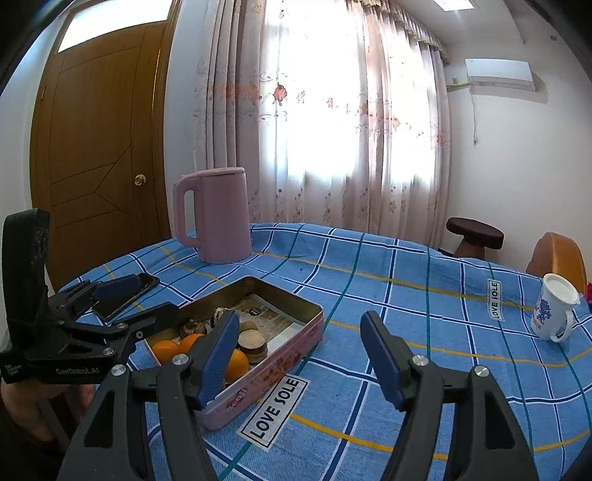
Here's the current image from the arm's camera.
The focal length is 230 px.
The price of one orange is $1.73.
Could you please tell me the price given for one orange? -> It is $1.73.
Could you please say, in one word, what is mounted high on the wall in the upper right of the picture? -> Airconditioner
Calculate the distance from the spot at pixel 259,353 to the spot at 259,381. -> 0.045 m
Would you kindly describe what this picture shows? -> A black gripper reaches over a surface covered in blue checked cloth, with a pink pitcher, a box of fruit and other items, and a patterned mug, in a room with a wooden door and a curtained window.
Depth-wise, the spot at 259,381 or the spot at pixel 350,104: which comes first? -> The spot at 259,381
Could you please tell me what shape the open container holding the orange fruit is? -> The container is rectangular.
